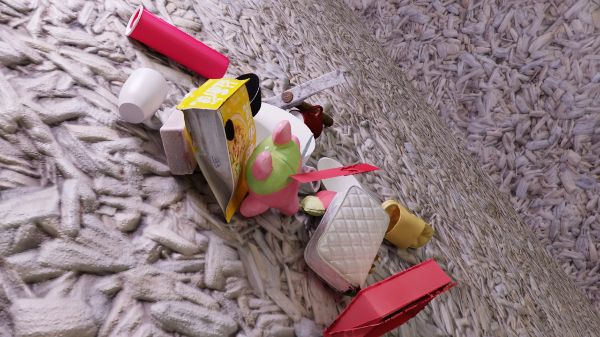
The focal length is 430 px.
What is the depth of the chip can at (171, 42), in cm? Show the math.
Edge pixels: (129, 18), (224, 75)
Actual size across the line of sight ~ 24.6 cm
Size in pixels = sqrt((224 - 129)**2 + (75 - 18)**2) = 111 px
Distance = focal length * actual size / size in pixels = 430 * 24.6 / 111 = 95.3 cm
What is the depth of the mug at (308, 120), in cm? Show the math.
Edge pixels: (289, 112), (322, 112)
Actual size across the line of sight ~ 8.7 cm
Size in pixels = 322 - 289 = 33 px
Distance = focal length * actual size / size in pixels = 430 * 8.7 / 33 = 113.4 cm
